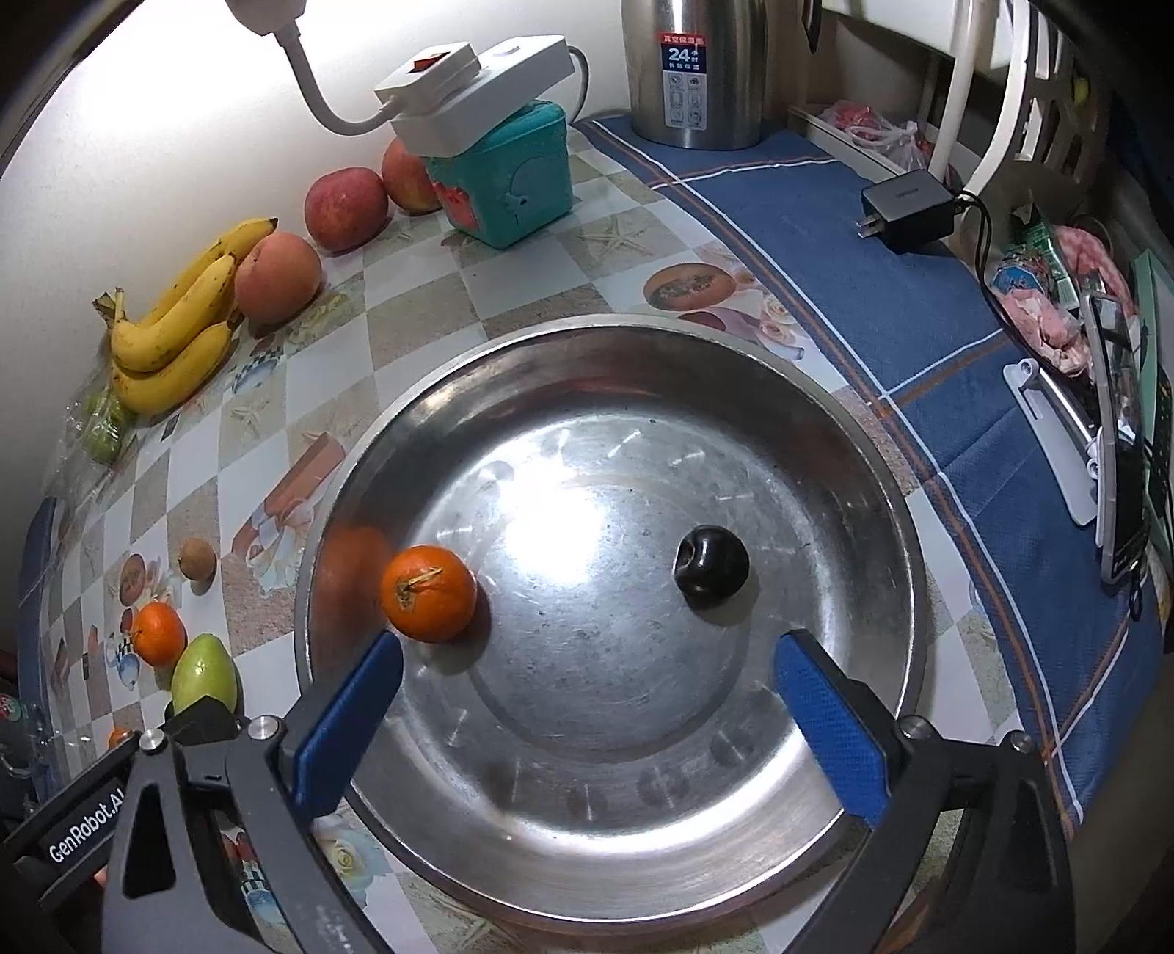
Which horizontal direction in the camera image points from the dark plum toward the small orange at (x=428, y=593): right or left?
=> left
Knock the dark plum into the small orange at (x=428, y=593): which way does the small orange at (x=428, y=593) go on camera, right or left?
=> left
